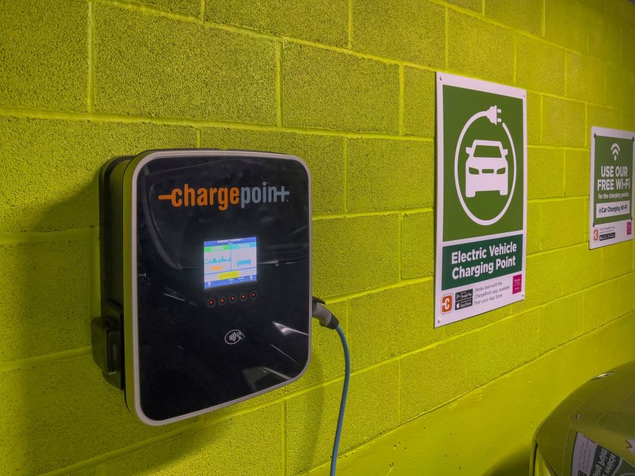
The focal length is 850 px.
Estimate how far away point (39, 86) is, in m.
1.753
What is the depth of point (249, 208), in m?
1.821
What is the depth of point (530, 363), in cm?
309.5
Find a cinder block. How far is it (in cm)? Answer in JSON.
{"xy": [180, 69], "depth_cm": 192.9}
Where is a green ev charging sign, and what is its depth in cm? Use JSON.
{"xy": [479, 198], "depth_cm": 270.2}
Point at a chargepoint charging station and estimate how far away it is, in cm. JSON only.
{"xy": [204, 282], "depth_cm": 177.5}
